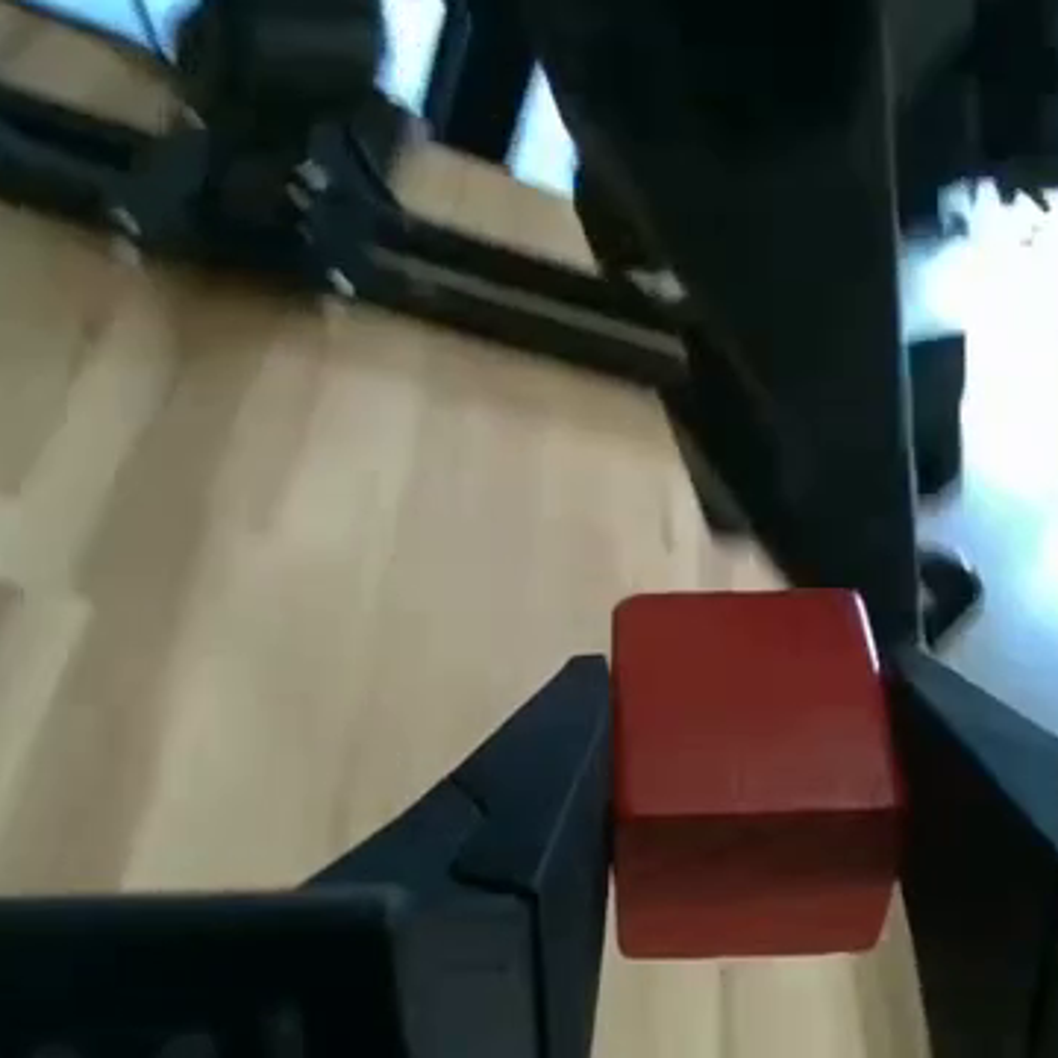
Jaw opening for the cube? 2.7 centimeters
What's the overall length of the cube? 3.8 centimeters
